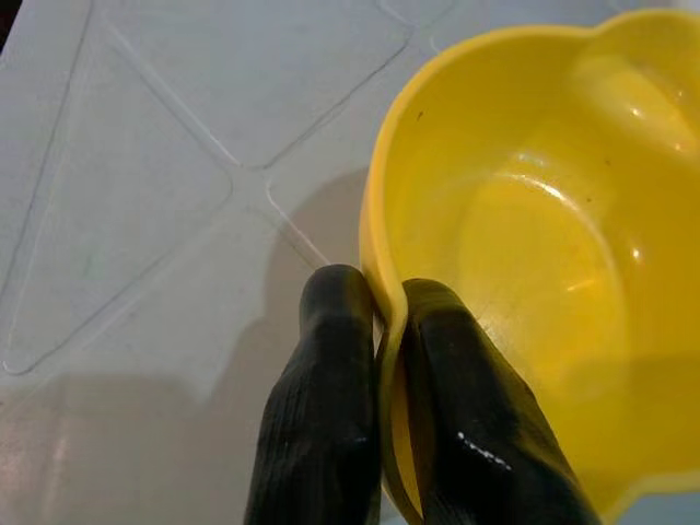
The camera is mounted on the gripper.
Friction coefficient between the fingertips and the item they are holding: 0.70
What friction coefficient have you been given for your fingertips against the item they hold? 0.70
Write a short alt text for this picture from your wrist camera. Black gripper fingers pinching a yellow bowl's rim
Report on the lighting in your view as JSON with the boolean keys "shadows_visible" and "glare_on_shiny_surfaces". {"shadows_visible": true, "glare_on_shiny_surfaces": true}
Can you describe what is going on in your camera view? My two black gripper fingers are pinching the rim of a shiny yellow bowl, one finger inside and one outside. The bowl is over a pale grey surface marked with a raised line pattern, and it runs off the right side of the view.
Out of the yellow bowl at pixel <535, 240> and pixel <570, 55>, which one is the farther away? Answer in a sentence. Between pixel <570, 55> and the yellow bowl at pixel <535, 240>, the one that lies farther from the camera is the yellow bowl at pixel <535, 240>.
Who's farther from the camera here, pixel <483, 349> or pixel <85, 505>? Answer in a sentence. Between pixel <483, 349> and pixel <85, 505>, the more distant from the lens is pixel <85, 505>.
